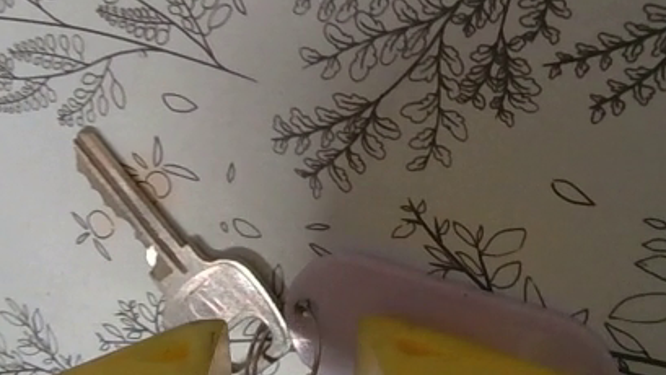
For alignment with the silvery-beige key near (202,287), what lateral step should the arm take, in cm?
1.5 cm left.
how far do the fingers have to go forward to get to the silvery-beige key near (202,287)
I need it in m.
Roughly 0.017 m.
